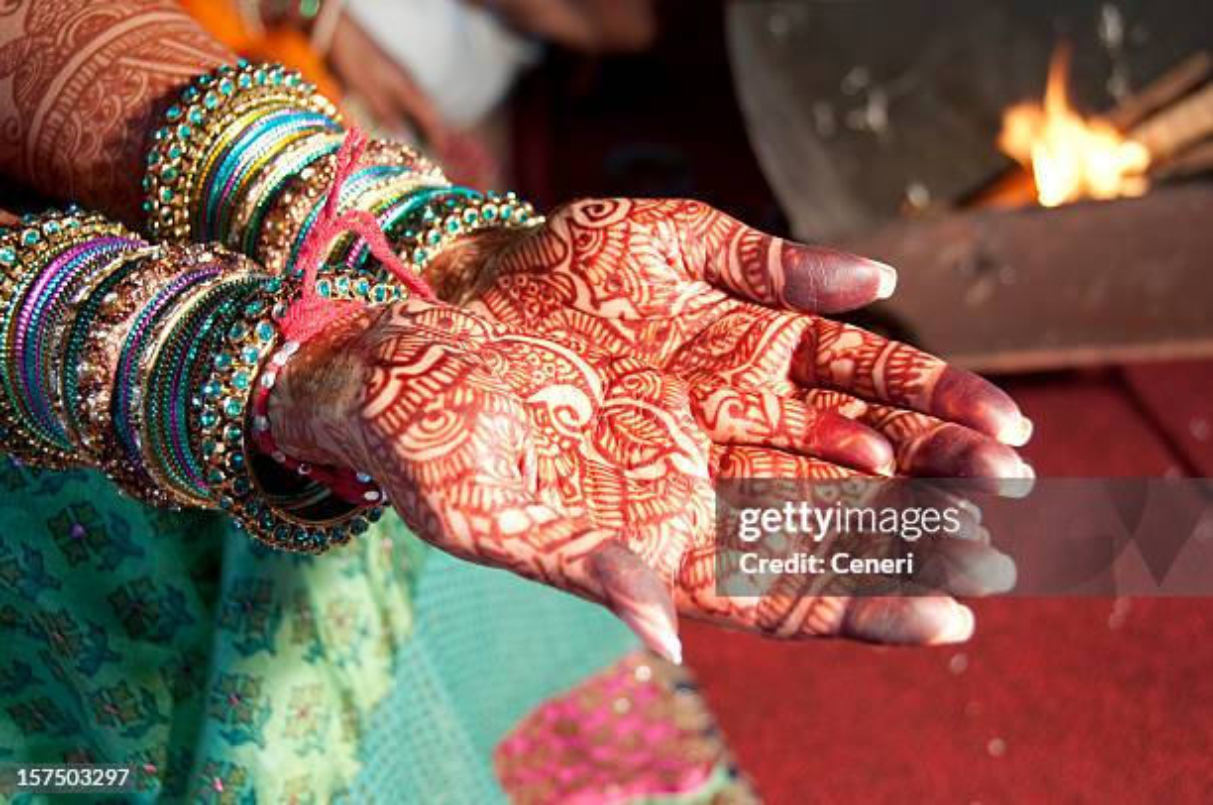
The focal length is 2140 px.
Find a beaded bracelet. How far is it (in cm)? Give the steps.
Pixel: (254, 470)
Edges: (230, 328), (300, 550)
Apparent size = sqrt((300 - 230)**2 + (550 - 328)**2) = 233 px
True size ~ 5.8 cm
Depth = focal length * true size / apparent size = 2140 * 5.8 / 233 = 53.3 cm
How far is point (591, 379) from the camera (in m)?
0.564
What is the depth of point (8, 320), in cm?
55.6
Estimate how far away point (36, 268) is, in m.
0.558
